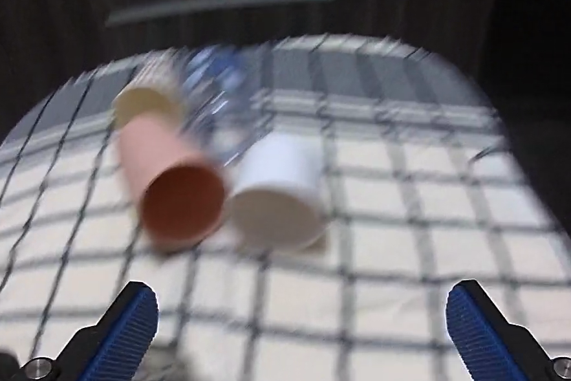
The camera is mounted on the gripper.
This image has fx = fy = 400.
(1) Which is horizontally closer to the right edge of the image, the pink cup @ (173, 185) or the white cup @ (277, 192)?
1. the white cup
2. the pink cup
Solution: 1
(2) Slicing the image top to bottom at a point between the pink cup @ (173, 185) and the white cup @ (277, 192), would the pink cup @ (173, 185) be in the right or left half?
1. right
2. left
Solution: 2
